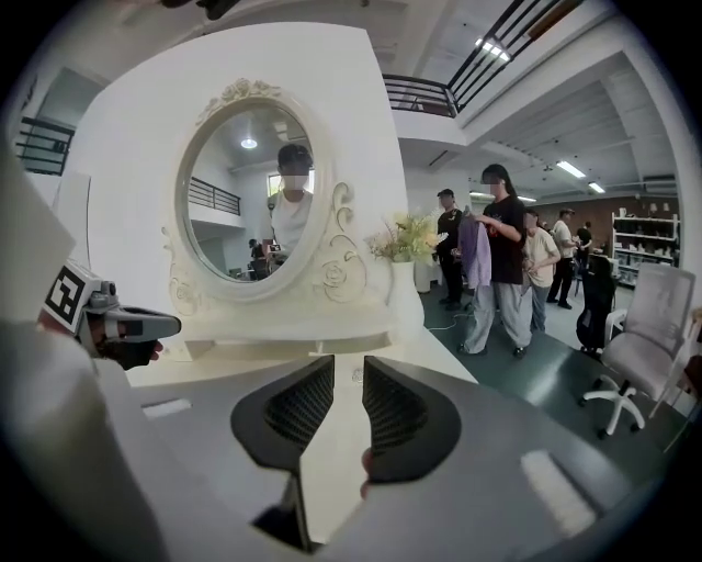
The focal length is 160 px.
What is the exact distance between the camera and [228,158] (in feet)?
1.24

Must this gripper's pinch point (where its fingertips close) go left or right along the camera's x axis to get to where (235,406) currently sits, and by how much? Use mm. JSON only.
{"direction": "left", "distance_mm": 37}

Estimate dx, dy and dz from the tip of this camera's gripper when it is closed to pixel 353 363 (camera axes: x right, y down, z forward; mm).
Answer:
(15, 100, 164)

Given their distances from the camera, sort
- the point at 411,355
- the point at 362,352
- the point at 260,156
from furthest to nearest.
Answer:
the point at 260,156
the point at 411,355
the point at 362,352

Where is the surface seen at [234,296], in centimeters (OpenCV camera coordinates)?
(-32.6, 5.8, 41.6)

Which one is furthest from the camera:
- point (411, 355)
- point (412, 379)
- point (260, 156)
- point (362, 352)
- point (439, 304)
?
point (439, 304)

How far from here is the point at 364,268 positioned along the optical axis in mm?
431

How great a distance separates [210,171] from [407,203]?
620 mm

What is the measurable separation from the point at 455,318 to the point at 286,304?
2261mm

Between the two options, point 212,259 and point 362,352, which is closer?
point 362,352

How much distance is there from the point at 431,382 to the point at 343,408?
23.1cm

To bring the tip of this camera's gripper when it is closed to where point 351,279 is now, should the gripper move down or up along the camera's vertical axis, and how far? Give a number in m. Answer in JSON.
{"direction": "up", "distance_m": 0.046}

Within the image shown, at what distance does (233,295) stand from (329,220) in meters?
0.34

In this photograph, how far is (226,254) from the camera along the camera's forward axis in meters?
0.42

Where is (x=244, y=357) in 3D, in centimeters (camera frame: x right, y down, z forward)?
(-28.5, 22.0, 38.1)

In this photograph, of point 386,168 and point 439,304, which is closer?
point 386,168

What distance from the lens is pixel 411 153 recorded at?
214.2 cm

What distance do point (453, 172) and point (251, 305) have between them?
4.04 meters

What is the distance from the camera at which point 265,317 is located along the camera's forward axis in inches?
16.75

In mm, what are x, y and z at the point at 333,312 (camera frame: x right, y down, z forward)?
(-39, 94, 430)

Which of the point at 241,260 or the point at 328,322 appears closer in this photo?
the point at 328,322

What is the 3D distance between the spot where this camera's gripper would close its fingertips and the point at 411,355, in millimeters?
296

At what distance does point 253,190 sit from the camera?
1.332 ft

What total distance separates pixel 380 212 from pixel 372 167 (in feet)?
0.43

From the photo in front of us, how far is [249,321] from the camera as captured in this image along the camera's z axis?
40.9 centimetres

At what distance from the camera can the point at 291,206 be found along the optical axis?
414 millimetres

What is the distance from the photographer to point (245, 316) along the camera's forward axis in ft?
1.40
